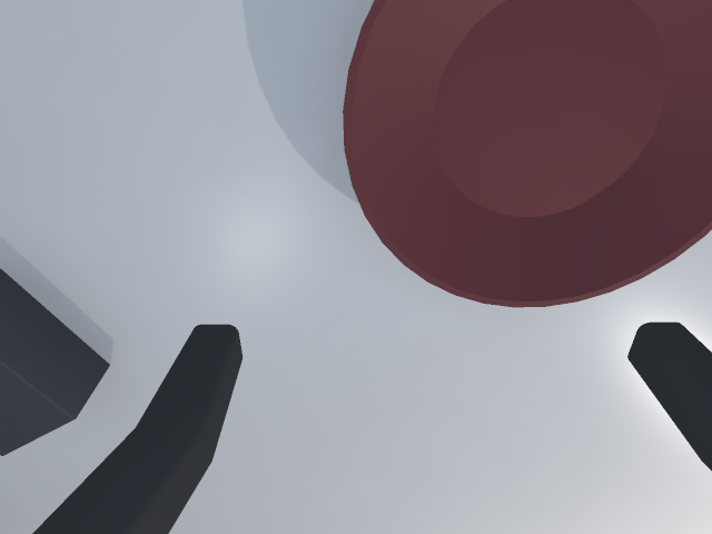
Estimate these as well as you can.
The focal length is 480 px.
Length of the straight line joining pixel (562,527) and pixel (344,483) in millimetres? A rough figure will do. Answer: About 153 mm, straight-line.
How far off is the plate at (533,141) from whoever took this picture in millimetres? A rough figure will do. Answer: About 186 mm from the camera.
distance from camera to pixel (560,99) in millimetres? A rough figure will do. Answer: The depth is 178 mm.
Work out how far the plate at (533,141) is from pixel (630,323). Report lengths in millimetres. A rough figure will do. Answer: They're about 112 mm apart.
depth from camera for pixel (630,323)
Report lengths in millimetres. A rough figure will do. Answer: It's 236 mm away.
